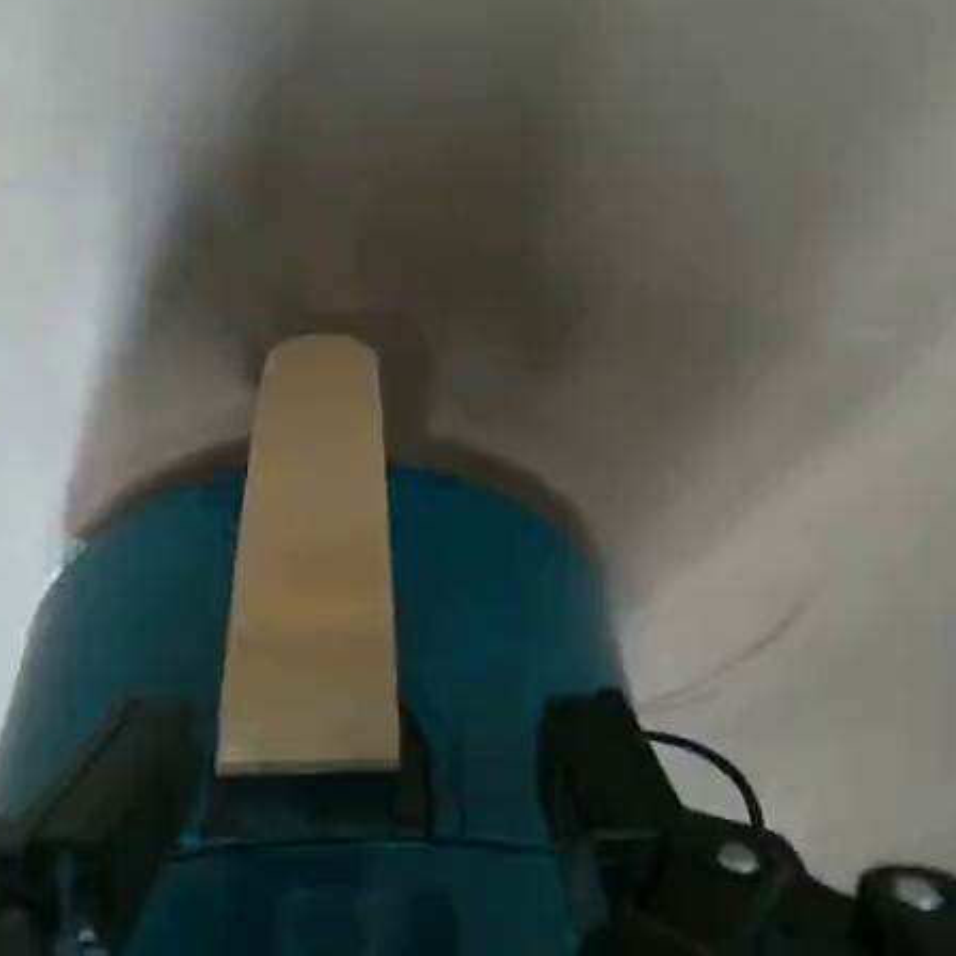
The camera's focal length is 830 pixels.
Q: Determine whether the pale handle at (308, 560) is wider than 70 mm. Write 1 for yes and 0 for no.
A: 0
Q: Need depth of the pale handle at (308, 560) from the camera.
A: 179 mm
